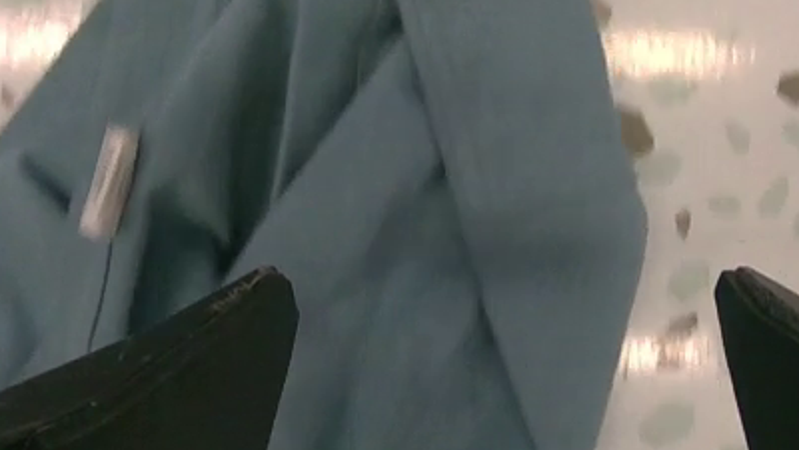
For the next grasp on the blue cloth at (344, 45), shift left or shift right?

It's left for the blue cloth at (344, 45).

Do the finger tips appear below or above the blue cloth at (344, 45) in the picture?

In the picture, the finger tips are below the blue cloth at (344, 45).

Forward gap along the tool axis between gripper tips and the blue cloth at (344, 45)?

Roughly 82 millimeters.

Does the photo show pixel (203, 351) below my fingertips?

Yes.

